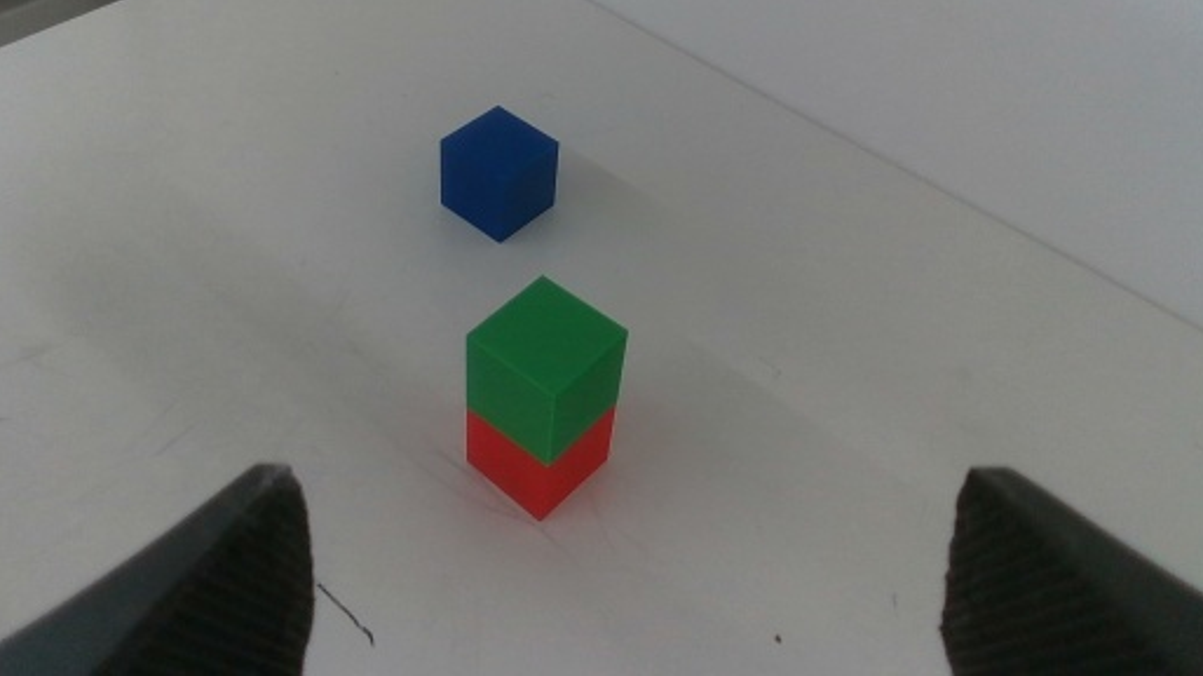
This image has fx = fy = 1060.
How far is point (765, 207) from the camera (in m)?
0.68
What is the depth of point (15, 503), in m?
0.49
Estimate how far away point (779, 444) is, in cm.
54.5
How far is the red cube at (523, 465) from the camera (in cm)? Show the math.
Actual size ≈ 6.3 cm
Endpoints: (472, 467), (604, 462)
Apparent size = √((604 - 472)² + (467 - 462)²) = 132 px
Distance from the camera = focal length × actual size / apparent size = 1060 × 6.3 / 132 = 50.6 cm
